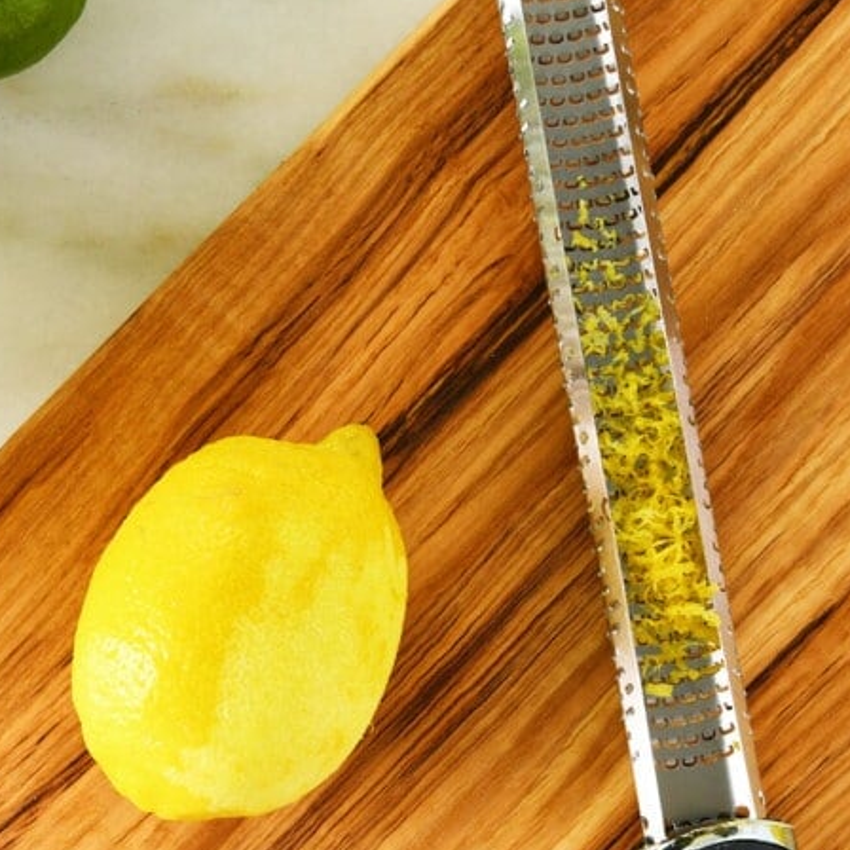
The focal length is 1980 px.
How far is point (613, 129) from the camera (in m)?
0.464
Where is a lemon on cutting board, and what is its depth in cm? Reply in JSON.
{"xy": [241, 625], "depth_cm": 40.8}
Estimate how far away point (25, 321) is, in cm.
51.8
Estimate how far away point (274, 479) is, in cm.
42.1
